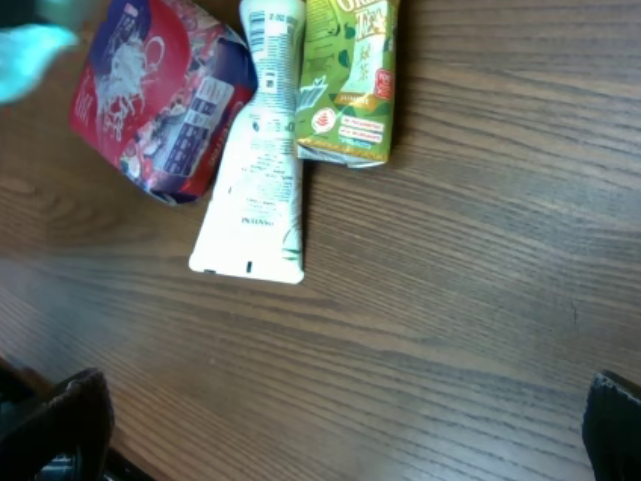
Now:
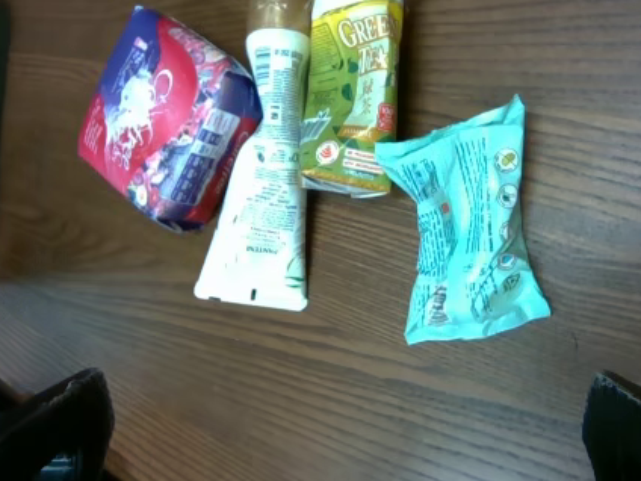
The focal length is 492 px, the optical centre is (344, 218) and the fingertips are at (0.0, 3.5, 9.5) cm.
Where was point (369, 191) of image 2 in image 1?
[366, 160]
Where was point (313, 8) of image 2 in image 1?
out of view
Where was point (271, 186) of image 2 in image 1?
[266, 156]
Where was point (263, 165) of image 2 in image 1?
[259, 135]
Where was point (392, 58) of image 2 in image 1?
[390, 22]
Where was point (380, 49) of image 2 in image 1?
[377, 12]
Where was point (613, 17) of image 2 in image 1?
out of view
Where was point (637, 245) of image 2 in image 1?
[639, 214]
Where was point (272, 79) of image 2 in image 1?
[267, 45]
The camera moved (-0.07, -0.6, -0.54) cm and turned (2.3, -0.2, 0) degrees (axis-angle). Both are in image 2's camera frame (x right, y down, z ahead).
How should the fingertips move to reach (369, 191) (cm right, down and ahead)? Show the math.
Same point in image 1: (366, 160)
Lens distortion: small
With the camera's turn undone = (366, 160) rotated by (-2.3, 0.2, 0) degrees = (368, 180)
Shift in y = 180 - 191 = -11 px
Pixels from centre = 180 - 218 = -38 px
Depth = (focal length * move down - pixels from centre * move ahead) / shift = (492 * (-0.6) - (-38) * (-0.54)) / (-11) = (-295.2 - 20.52) / (-11) = -315.72 / (-11) = 28.7 cm
Right of the camera = (x - centre x) * depth / focal length = (369 - 344) * 28.7 / 492 = 1.5 cm
Down from the camera = (y - centre y) * depth / focal length = (191 - 218) * 28.7 / 492 = -1.6 cm
Offset = (right, down, depth) - fingertips = (1.5, -1.6, 28.7) - (0.0, 3.5, 9.5) = (1.5, -5.1, 19.2) cm
Between the fingers? no
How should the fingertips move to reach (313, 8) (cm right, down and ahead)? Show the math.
Same point in image 1: out of view, so can't triangulate
Depth by eye: about 30.3 cm
Right of the camera = (x - centre x) * depth / focal length = (313 - 344) * 30.3 / 492 = -1.9 cm
Down from the camera = (y - centre y) * depth / focal length = (8 - 218) * 30.3 / 492 = -12.9 cm
Offset = (right, down, depth) - fingertips = (-1.9, -12.9, 30.3) - (0.0, 3.5, 9.5) = (-1.9, -16.4, 20.8) cm
Between the fingers? no
